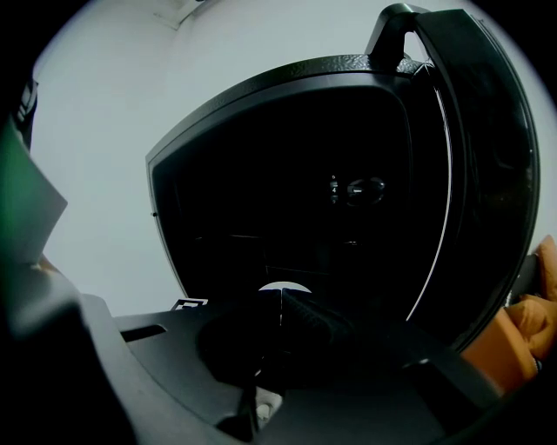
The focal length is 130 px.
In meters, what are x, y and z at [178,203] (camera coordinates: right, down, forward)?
(-0.193, -0.036, 0.215)

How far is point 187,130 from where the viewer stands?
4.42 inches

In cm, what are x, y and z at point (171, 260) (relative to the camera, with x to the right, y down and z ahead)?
(-20.7, 7.3, 20.6)

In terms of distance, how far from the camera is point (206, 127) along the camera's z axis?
0.337 feet

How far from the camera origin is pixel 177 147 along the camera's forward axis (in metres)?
0.125

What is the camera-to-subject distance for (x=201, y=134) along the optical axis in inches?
4.28

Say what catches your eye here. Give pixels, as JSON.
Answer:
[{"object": "fridge door", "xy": [487, 173]}, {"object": "small white half-disc", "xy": [281, 286]}]

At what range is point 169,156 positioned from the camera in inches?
5.40

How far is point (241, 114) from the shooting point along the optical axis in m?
0.089

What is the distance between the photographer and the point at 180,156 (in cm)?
14.4

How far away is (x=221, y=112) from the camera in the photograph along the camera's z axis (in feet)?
0.305
